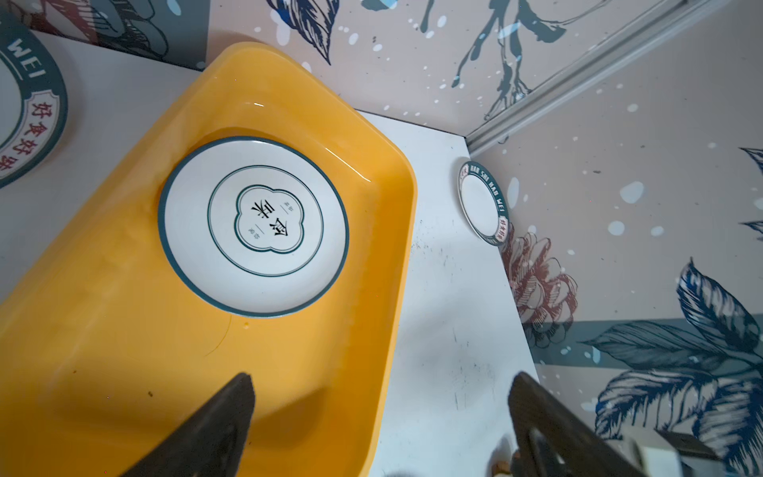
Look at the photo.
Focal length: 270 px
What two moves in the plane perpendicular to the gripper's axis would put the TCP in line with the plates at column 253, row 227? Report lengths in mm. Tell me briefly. You'd move 124mm to the left and 29mm down.
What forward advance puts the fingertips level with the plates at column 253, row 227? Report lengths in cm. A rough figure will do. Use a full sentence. Measured along the approach axis, the fingertips are short of the plates at column 253, row 227 by 18cm.
